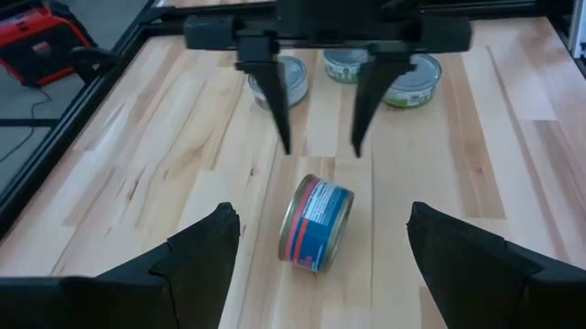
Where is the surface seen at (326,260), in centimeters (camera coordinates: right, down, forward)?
(2.6, 7.9, 24.8)

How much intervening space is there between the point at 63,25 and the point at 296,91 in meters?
2.41

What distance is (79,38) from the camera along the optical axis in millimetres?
2121

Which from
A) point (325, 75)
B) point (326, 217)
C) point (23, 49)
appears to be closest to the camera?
point (326, 217)

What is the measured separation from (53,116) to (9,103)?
47.3 centimetres

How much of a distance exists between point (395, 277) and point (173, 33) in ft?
1.99

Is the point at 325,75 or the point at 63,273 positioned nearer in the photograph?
the point at 63,273

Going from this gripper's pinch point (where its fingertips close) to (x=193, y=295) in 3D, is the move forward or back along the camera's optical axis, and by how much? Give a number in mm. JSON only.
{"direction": "back", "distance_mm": 41}

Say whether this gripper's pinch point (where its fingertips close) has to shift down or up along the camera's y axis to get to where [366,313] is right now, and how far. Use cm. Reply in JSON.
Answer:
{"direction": "down", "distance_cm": 11.5}

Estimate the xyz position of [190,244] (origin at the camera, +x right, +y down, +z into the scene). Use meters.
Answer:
(-0.026, 0.019, 0.072)

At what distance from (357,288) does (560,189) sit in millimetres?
243

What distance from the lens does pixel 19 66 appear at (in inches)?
79.92

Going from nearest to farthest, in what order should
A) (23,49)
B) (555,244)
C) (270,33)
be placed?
(270,33), (555,244), (23,49)

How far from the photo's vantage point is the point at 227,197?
1.185 ft

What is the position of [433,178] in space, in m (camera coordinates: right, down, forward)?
(0.159, 0.013, 0.340)

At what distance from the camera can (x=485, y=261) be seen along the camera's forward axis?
0.220ft

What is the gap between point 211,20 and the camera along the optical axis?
0.20 metres

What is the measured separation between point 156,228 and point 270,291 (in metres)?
0.16

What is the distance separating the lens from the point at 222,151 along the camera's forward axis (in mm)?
405

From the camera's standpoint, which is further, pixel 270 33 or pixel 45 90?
pixel 45 90

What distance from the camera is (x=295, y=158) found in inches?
15.03

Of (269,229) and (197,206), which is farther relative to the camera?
(197,206)

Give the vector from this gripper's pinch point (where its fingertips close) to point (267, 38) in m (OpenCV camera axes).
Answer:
(-0.029, -0.105, 0.088)

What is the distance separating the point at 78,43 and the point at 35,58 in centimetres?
28.5

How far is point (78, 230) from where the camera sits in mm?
360

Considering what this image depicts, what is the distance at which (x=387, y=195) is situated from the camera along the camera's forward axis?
336 millimetres

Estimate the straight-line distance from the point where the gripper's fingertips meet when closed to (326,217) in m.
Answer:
0.14
